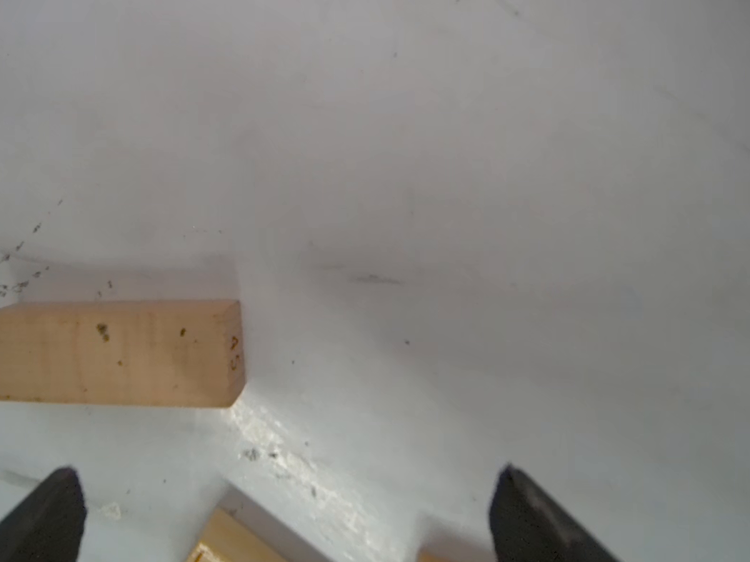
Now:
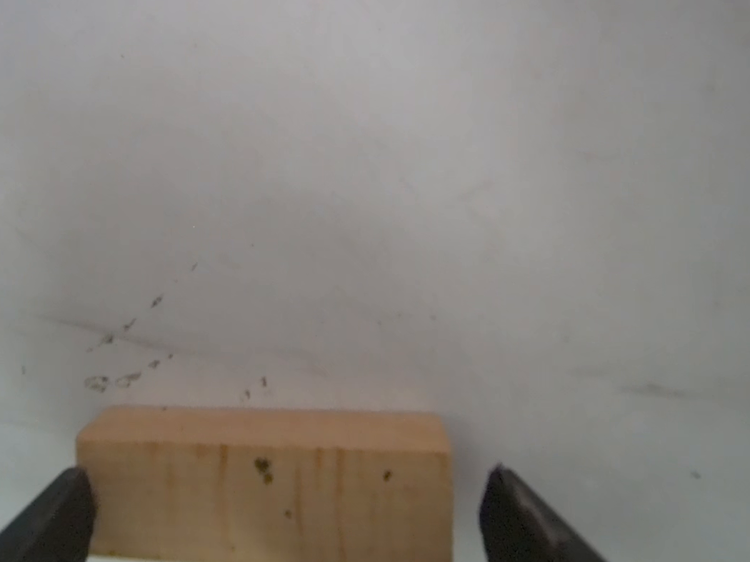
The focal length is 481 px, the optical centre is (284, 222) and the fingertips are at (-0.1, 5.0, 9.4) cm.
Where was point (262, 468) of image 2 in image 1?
[102, 331]
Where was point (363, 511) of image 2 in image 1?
[168, 359]
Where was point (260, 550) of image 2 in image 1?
[103, 391]
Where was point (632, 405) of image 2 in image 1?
[361, 289]
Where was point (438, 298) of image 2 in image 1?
[224, 215]
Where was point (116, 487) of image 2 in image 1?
[8, 349]
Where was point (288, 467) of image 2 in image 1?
[119, 329]
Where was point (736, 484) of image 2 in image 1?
[435, 346]
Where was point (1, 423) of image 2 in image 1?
out of view
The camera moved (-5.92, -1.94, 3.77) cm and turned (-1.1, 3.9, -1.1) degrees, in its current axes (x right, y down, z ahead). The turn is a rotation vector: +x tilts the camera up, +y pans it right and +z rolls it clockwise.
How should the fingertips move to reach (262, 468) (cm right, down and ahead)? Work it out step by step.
Same point in image 1: (102, 331)
Lens distortion: small
Without the rotation = (102, 331) rotated by (1.1, -3.9, 1.1) degrees = (62, 320)
Disparity in x = 62 - 262 = -200 px
Pixels from centre = 62 - 284 = -222 px
Depth = (focal length × move right - pixels from centre × move ahead) / disparity = (481 × (-5.92) - (-222) × 3.77) / (-200) = (-2847.52 - (-836.94)) / (-200) = -2010.58 / (-200) = 10.1 cm
Right of the camera ≈ -0.5 cm
Down from the camera ≈ 4.8 cm
Offset = (right, down, depth) - fingertips = (-0.5, 4.8, 10.1) - (-0.1, 5.0, 9.4) = (-0.4, -0.2, 0.7) cm
Would the fingertips close on that exact spot? maybe
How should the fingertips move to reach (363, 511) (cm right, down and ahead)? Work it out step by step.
Same point in image 1: (168, 359)
Lens distortion: small
Without the rotation = (168, 359) rotated by (1.1, -3.9, 1.1) degrees = (131, 349)
Disparity in x = 131 - 363 = -232 px
Pixels from centre = 131 - 284 = -153 px
Depth = (focal length × move right - pixels from centre × move ahead) / disparity = (481 × (-5.92) - (-153) × 3.77) / (-232) = (-2847.52 - (-576.81)) / (-232) = -2270.71 / (-232) = 9.8 cm
Right of the camera ≈ 1.6 cm
Down from the camera ≈ 5.5 cm
Offset = (right, down, depth) - fingertips = (1.6, 5.5, 9.8) - (-0.1, 5.0, 9.4) = (1.7, 0.5, 0.4) cm
Would the fingertips close on that exact spot? yes
